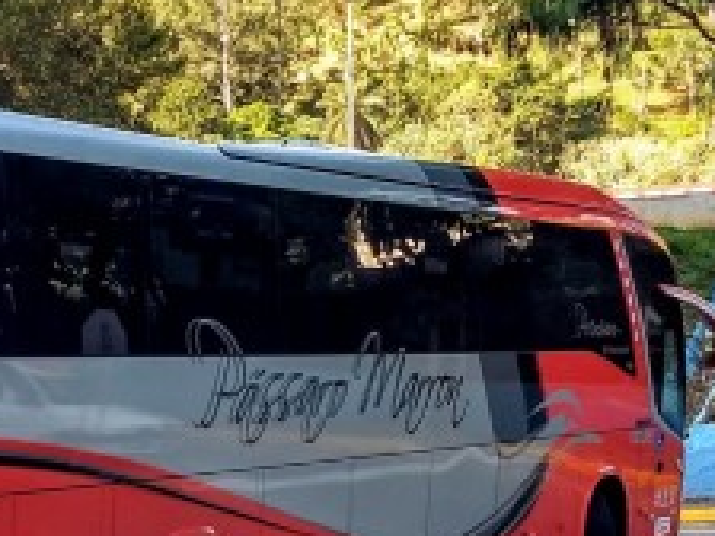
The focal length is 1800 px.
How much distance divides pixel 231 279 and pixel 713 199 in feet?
86.0

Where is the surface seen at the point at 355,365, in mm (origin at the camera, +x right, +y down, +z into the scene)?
(-15, 653, 12133)

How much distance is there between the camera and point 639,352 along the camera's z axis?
54.0 feet

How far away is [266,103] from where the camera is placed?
190 feet

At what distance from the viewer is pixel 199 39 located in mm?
59713

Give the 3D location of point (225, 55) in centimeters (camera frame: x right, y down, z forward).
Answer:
(-430, -688, 5845)

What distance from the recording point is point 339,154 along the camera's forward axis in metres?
12.4

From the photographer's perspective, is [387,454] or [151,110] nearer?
[387,454]

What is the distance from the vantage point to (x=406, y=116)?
56.5 m

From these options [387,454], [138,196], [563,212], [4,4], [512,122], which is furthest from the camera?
[512,122]

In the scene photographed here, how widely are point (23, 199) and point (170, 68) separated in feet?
133

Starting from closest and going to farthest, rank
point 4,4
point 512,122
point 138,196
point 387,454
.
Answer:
point 138,196
point 387,454
point 4,4
point 512,122

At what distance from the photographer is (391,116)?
56872mm

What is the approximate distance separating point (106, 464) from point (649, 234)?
8.55m

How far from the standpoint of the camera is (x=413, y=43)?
200ft

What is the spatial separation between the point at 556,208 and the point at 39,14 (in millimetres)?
30794

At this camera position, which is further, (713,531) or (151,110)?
(151,110)

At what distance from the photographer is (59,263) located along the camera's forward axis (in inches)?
369

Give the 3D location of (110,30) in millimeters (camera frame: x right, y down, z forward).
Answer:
(-6310, -6087, 45751)

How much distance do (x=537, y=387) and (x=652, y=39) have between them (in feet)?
157

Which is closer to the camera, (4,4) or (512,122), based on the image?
(4,4)

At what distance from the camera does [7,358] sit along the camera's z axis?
29.4ft

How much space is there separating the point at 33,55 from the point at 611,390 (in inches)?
1202
